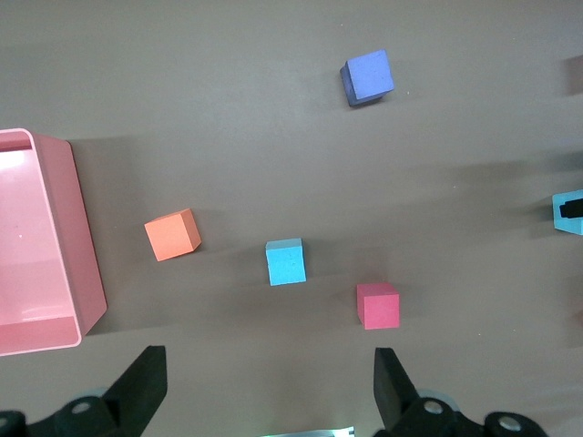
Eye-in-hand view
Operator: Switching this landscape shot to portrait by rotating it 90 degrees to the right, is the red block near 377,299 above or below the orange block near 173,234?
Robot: Below
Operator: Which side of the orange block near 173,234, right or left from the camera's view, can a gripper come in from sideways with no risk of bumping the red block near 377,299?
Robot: Left
